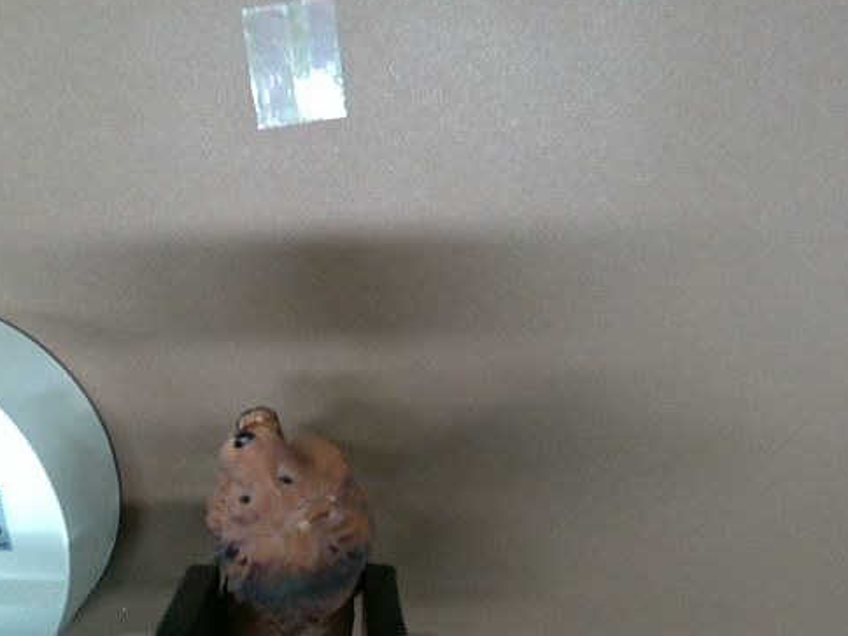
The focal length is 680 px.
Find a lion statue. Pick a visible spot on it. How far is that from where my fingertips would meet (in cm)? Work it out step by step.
Where the fingertips would meet: at (288, 606), depth ≈ 16.4 cm
Lion statue: at (288, 561), depth ≈ 12.6 cm
Ahead = object depth − fingertip depth = 12.6 − 16.4 = -3.8 cm
Right of the fingertips ≈ 0.2 cm
Down from the fingertips ≈ -2.3 cm
Straight-line distance = √(ahead² + right² + down²) = √((-3.8)² + 0.2² + (-2.3)²) = 4.4 cm
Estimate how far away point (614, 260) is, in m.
0.182
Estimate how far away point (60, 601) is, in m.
0.182
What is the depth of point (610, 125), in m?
0.174
